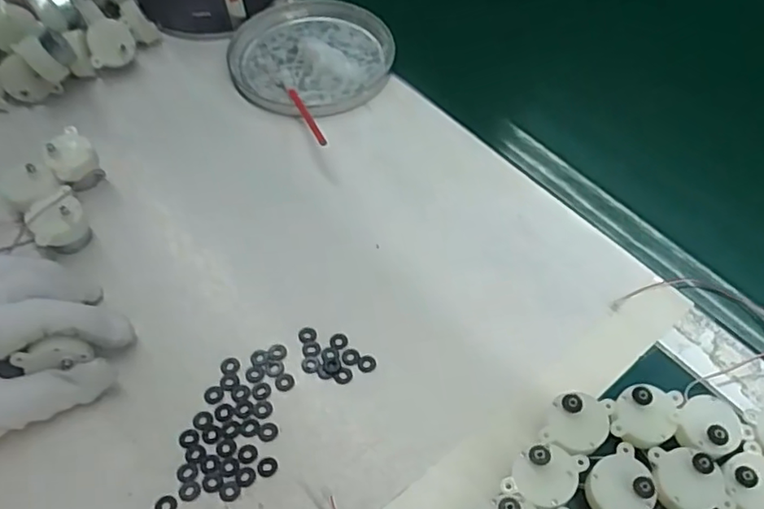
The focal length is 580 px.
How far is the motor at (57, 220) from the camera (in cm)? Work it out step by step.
Endpoints: (42, 197), (73, 253)
Actual span ≈ 4.0 cm
Apparent span = √((73 - 42)² + (253 - 197)²) = 64 px
Distance from the camera = focal length × actual span / apparent span = 580 × 4.0 / 64 = 36.2 cm
